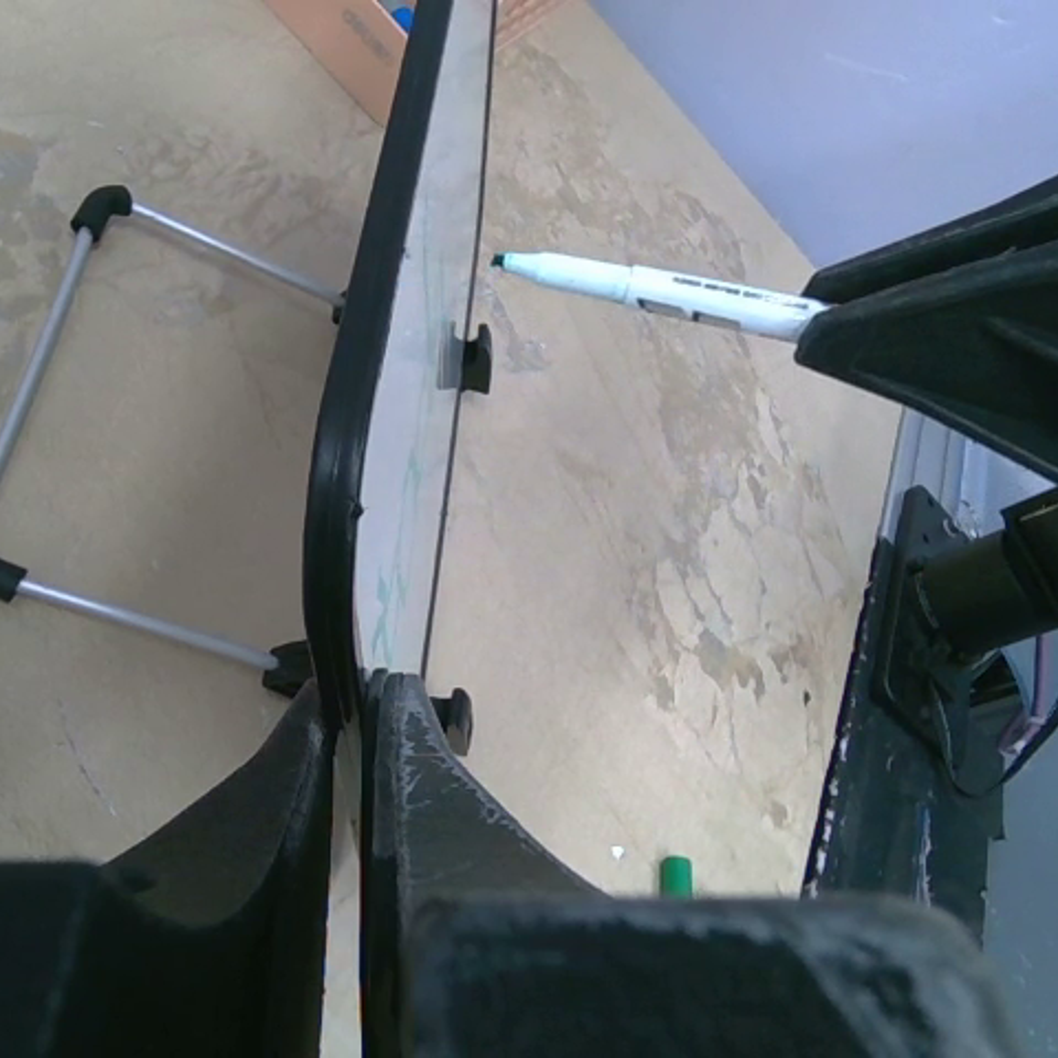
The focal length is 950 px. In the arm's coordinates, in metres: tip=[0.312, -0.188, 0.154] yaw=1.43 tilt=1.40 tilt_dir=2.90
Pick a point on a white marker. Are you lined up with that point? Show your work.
White marker: at (699, 298)
Where the gripper would land, going straight down: (103, 864)
Gap right in the image: about 0.067 m
Gap up in the image: about 0.102 m
Image right, in the arm's axes = (cos(yaw), sin(yaw)) = (cos(1.43), sin(1.43)) = (0.140, 0.990)
Image up, in the arm's axes = (-sin(yaw), cos(yaw)) = (-0.990, 0.140)
Move = gap right * image right + gap up * image up = 0.067 * (0.140, 0.990) + 0.102 * (-0.990, 0.140) = (-0.092, 0.081) m
Target = tip + move = (0.312, -0.188) + (-0.092, 0.081) = (0.220, -0.107) m
Distance to move = sqrt((-0.092)^2 + 0.081^2) = 0.123 m
Lined up (within 0.02 m)? 0.123 >= 0.02, so no
